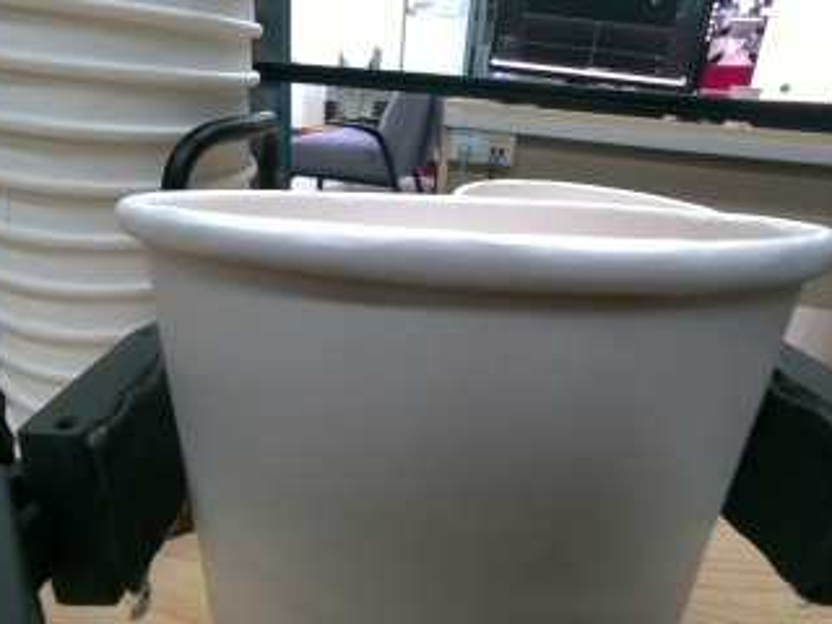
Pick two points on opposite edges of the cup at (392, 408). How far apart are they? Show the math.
Actual size ≈ 6.6 cm
Edge pixels: (175, 408), (757, 408)
Size in pixels = 757 - 175 = 582 px
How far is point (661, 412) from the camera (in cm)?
5.3
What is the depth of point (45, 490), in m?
0.063
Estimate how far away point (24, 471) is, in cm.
6.3
